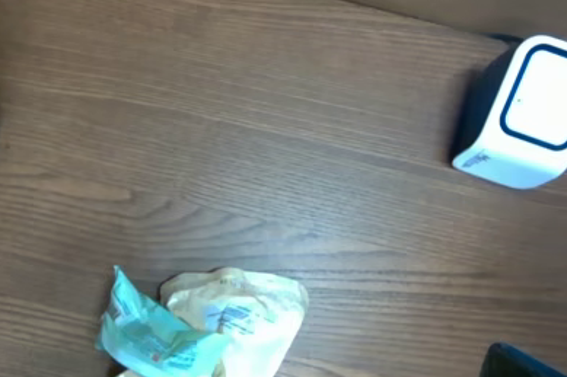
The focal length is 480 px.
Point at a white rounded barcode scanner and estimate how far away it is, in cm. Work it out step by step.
Location: (535, 93)
Edges: (503, 184), (555, 39)
Size in the image = sqrt((555 - 503)^2 + (184 - 39)^2) = 154 px
Real size: about 14.0 cm
Distance from the camera = focal length * real size / size in the image = 480 * 14.0 / 154 = 43.6 cm
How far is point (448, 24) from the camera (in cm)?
51.1
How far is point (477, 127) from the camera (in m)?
0.447
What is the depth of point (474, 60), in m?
0.509
